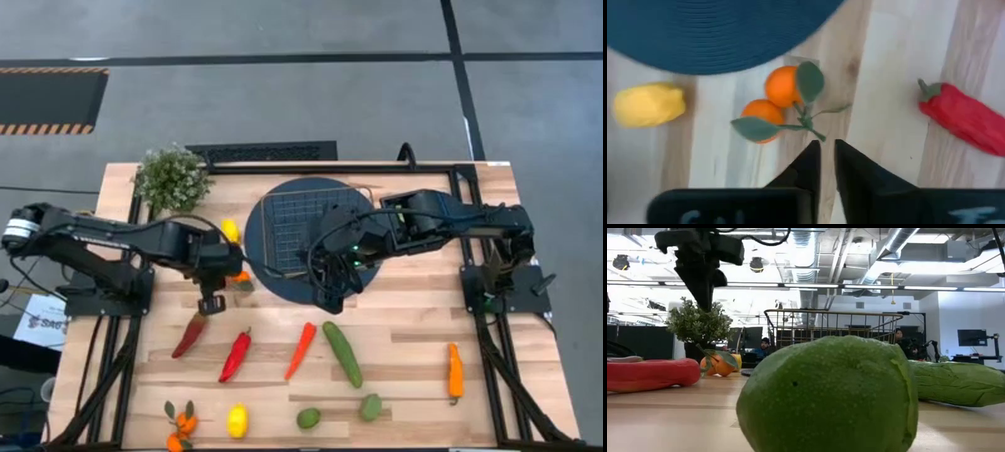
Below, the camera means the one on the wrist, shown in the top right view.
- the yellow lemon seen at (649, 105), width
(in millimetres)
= 41
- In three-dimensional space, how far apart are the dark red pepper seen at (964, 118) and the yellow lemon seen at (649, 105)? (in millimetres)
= 299
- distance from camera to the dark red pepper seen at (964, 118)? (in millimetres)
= 192
